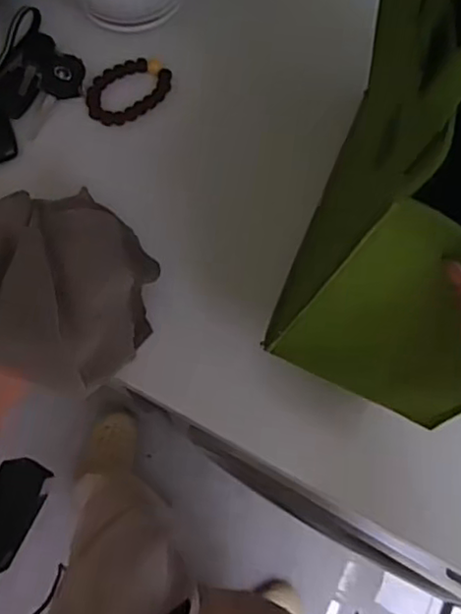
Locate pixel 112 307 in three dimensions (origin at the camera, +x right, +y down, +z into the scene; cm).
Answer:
(-9.1, 0.0, 49.2)

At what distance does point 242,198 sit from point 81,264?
0.557 ft

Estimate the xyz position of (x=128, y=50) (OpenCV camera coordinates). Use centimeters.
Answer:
(-10.0, -25.1, 60.2)

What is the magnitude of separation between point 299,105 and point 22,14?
295mm

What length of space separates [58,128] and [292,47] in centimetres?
22.9

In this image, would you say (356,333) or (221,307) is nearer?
(356,333)

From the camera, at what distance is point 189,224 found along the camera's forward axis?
0.563 metres

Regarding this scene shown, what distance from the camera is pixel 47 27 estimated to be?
606mm

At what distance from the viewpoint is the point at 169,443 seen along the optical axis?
1387 millimetres

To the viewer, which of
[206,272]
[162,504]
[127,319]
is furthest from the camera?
[162,504]

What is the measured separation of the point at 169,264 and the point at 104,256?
0.088 meters

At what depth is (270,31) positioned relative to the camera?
1.764 ft

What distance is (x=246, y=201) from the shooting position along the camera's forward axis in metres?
0.566

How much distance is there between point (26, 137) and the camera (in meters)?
0.585

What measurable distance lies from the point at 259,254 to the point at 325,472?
186mm

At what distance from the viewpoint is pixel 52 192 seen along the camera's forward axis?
58.8cm

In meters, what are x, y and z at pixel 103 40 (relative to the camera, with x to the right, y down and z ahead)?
(-0.124, -0.262, 0.601)

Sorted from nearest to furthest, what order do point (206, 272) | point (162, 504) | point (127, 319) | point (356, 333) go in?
1. point (356, 333)
2. point (127, 319)
3. point (206, 272)
4. point (162, 504)

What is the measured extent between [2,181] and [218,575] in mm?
1046

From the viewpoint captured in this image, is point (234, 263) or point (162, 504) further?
point (162, 504)

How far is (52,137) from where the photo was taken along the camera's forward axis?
58.8cm

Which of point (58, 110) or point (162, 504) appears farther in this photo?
point (162, 504)

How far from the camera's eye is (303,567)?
1342 millimetres
